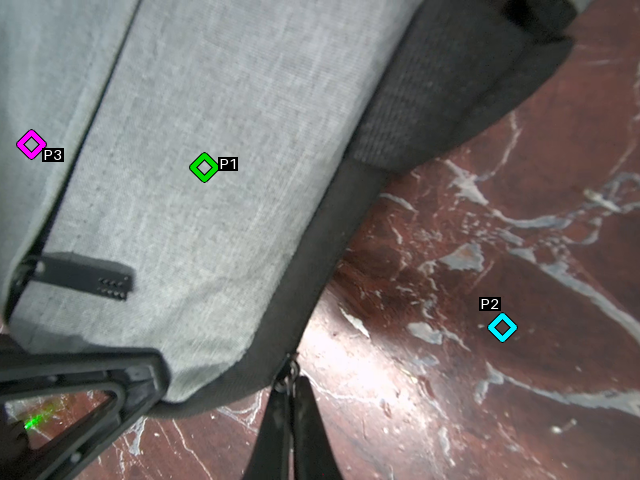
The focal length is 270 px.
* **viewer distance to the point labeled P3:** 3.1 inches
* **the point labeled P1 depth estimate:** 3.1 inches
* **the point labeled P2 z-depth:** 4.3 inches
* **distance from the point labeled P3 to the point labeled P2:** 7.0 inches
